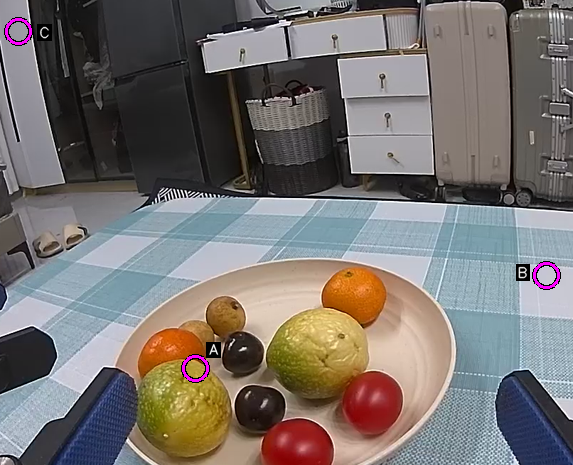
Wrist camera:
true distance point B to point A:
26.7 centimeters.
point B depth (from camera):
29.5 centimeters.
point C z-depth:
234.5 centimeters.
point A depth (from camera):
19.7 centimeters.
